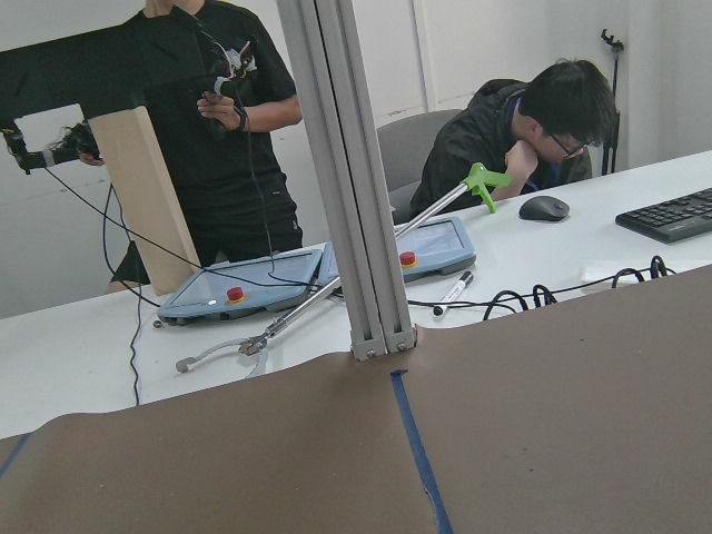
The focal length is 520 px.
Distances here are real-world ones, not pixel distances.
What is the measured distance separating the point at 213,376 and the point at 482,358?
0.452m

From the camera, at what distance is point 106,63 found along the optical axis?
0.987m

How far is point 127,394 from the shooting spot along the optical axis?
2.614ft

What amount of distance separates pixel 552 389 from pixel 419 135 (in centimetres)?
168.0

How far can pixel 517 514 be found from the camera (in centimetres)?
34.8

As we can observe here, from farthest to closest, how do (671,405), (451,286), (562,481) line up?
1. (451,286)
2. (671,405)
3. (562,481)

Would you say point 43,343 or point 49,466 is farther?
point 43,343

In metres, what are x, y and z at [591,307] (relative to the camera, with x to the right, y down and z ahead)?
(0.254, 0.041, 0.559)

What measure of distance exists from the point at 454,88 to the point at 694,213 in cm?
169.2

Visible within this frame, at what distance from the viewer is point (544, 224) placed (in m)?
1.071

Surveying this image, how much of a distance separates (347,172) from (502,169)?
1040 mm

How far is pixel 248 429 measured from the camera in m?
0.489

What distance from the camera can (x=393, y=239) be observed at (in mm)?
497

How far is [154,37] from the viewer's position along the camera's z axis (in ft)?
3.232

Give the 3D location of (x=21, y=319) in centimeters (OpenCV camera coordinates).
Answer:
(-77.3, 11.5, 119.1)

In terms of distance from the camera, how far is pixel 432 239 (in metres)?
1.040

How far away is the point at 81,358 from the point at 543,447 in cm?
84.5

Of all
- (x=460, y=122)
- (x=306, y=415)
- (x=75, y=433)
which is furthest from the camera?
(x=460, y=122)

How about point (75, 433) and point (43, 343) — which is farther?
point (43, 343)

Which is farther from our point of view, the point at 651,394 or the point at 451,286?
the point at 451,286

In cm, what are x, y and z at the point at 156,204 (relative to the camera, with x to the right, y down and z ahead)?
(-42.1, -13.9, 108.8)

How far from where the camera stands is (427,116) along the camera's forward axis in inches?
79.72

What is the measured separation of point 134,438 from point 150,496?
0.094 metres
